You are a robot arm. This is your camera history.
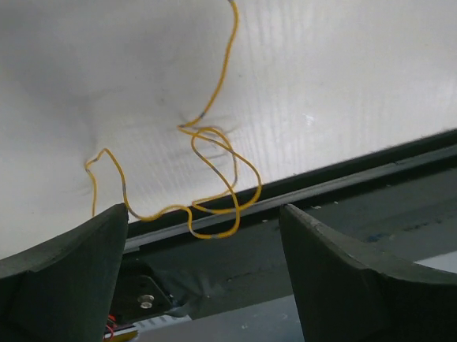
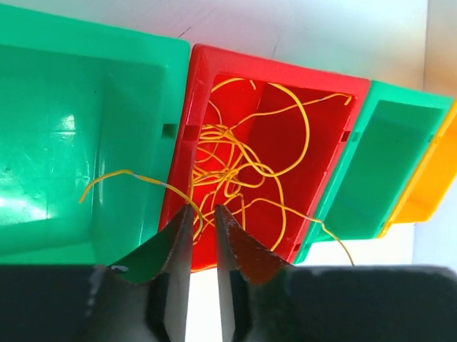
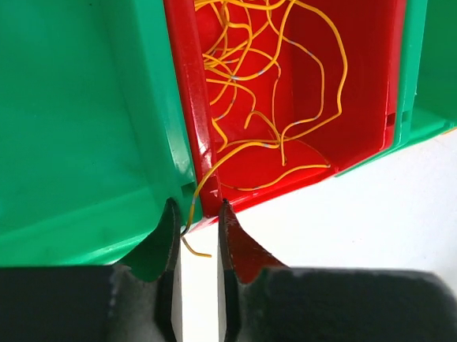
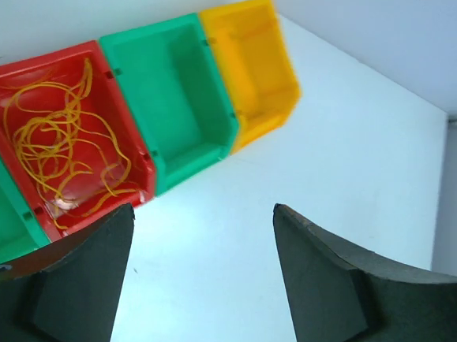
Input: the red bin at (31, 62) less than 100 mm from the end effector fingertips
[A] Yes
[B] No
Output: B
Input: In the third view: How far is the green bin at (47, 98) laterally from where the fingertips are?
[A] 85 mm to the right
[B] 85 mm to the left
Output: B
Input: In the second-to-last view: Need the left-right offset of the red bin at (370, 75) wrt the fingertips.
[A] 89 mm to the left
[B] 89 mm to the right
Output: B
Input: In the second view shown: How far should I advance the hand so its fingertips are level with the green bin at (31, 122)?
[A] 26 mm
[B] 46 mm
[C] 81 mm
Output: B
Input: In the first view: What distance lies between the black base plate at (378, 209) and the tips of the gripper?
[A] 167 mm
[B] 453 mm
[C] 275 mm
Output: A
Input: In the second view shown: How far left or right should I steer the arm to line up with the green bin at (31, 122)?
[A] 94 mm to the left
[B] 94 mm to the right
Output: A
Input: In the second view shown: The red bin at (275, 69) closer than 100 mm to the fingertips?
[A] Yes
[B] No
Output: A
